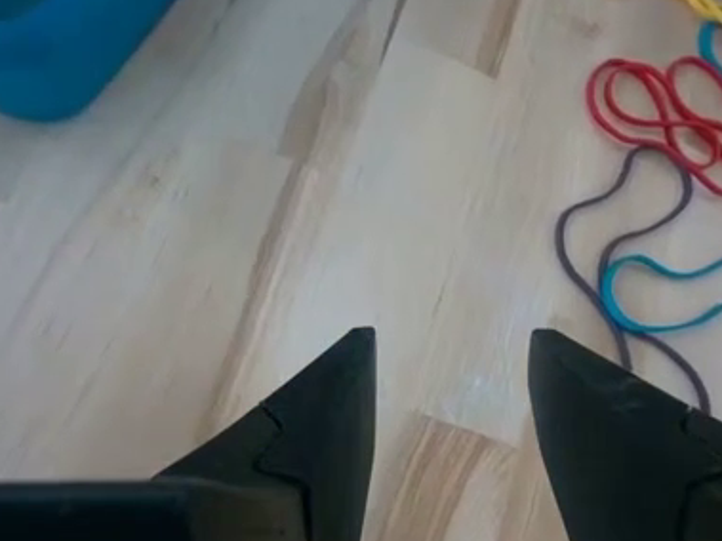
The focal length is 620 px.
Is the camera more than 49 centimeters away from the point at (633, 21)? no
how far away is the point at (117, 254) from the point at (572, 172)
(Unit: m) approx 0.164 meters
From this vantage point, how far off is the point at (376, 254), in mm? 207 millimeters.
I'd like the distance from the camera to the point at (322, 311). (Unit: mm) The camera is 199 millimeters from the point at (322, 311).
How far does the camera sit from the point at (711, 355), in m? The point at (711, 355) sits about 0.232 meters away.
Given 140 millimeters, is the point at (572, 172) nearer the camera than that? no
